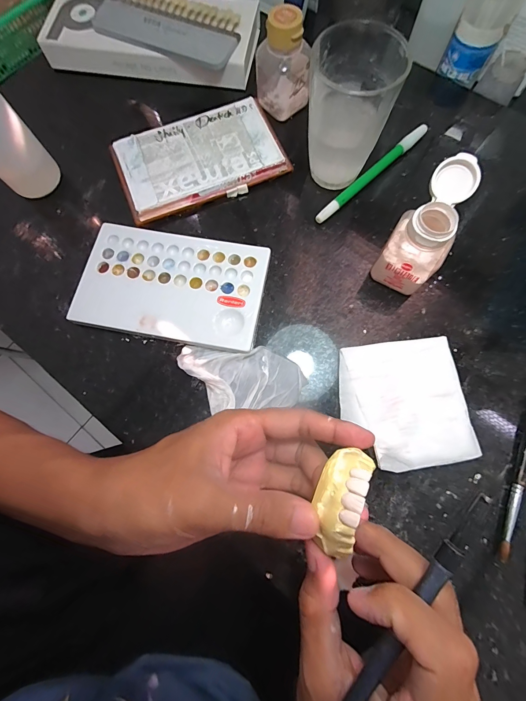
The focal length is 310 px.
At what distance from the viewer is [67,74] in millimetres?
334

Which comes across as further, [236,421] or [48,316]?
[48,316]

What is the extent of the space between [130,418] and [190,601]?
256mm

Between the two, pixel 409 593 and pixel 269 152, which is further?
pixel 269 152

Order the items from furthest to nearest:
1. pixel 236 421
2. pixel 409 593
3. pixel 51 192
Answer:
pixel 51 192, pixel 236 421, pixel 409 593

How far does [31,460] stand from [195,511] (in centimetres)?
10.7

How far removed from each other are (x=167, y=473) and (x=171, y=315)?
0.138 metres

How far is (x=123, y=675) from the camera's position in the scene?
29.8 cm

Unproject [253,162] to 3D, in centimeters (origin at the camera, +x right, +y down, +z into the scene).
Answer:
(-0.8, -17.3, 28.4)

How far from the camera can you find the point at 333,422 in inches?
7.22

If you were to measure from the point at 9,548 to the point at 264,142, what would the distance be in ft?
1.230

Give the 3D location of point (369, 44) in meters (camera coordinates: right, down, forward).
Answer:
(0.076, -0.220, 0.222)

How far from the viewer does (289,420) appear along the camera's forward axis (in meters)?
0.186

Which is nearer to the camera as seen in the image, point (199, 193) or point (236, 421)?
point (236, 421)

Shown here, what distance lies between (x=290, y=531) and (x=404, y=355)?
0.160 m

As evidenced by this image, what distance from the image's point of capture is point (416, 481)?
0.738 feet

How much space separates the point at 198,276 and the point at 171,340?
5.8 cm

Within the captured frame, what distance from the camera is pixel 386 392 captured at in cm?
23.6

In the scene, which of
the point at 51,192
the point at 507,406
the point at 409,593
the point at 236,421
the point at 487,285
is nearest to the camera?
the point at 409,593

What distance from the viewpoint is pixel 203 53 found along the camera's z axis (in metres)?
0.303

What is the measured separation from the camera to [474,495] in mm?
221

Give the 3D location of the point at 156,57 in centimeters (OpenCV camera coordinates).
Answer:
(-10.8, -29.6, 31.2)

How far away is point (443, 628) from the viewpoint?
11.8cm
